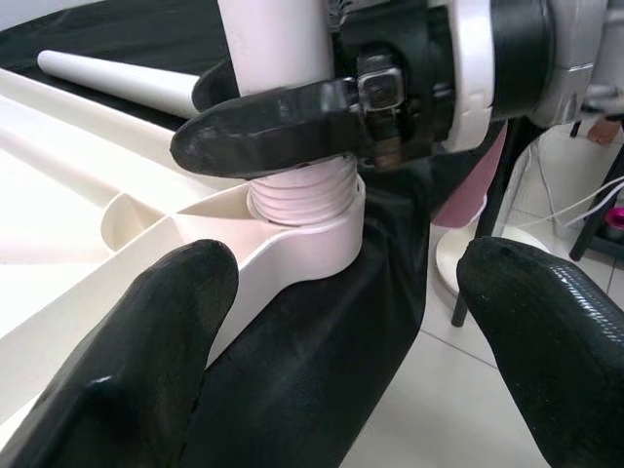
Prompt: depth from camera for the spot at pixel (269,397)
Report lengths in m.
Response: 0.145 m.

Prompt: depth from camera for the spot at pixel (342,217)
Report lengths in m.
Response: 0.161 m.

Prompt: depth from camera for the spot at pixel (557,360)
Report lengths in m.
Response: 0.066 m.

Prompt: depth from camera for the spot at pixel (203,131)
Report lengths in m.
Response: 0.126 m.

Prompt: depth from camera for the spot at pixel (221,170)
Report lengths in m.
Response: 0.132 m.

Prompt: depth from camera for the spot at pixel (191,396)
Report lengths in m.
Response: 0.072 m.

